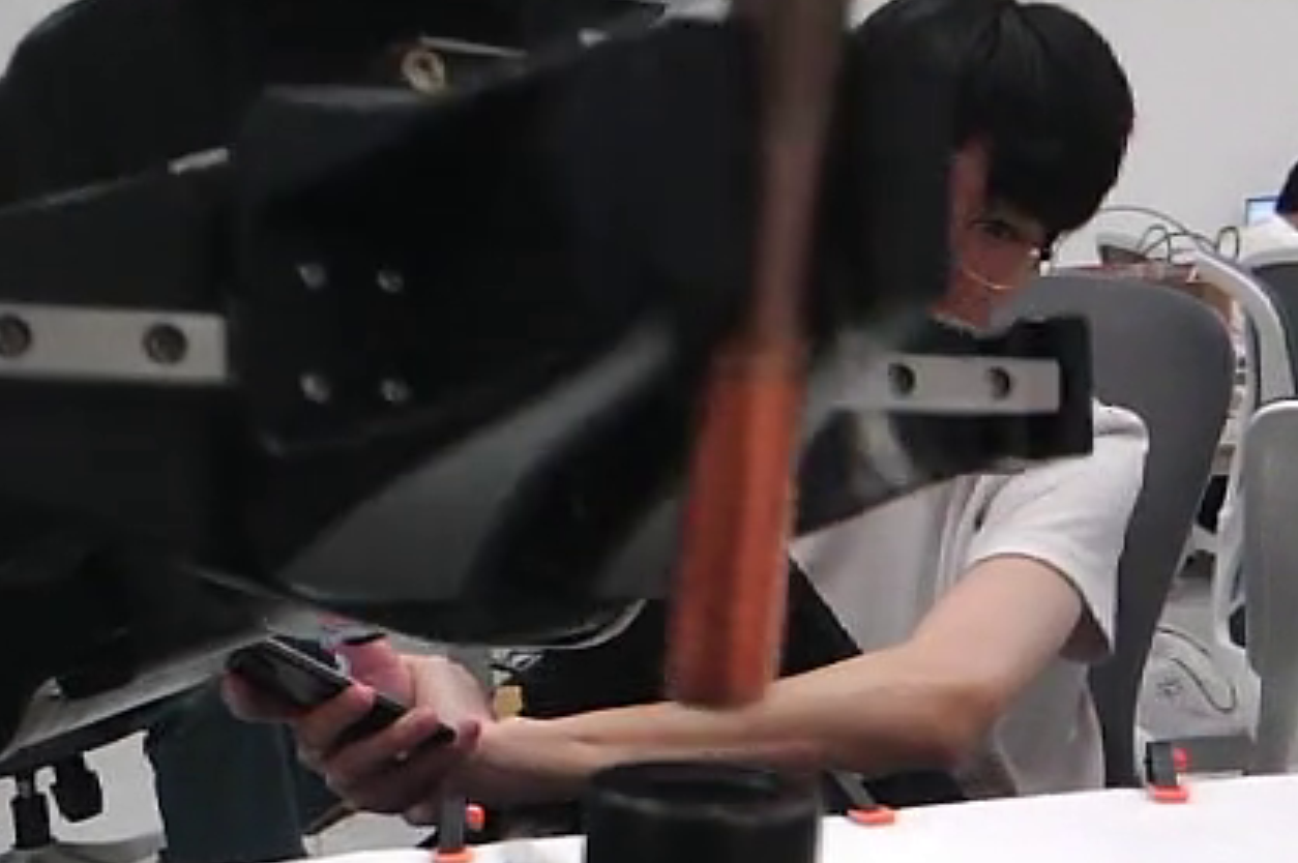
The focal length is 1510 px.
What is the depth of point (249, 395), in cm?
13.5
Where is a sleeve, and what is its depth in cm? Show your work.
Position in the image: (1060, 513)
Edge pixels: (977, 512), (1124, 540)
Apparent span = √((1124 − 977)² + (540 − 512)²) = 150 px
True span ≈ 9.3 cm
Depth = focal length × true span ÷ apparent span = 1510 × 9.3 ÷ 150 = 93.6 cm
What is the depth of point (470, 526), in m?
0.14
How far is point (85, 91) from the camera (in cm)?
18.5
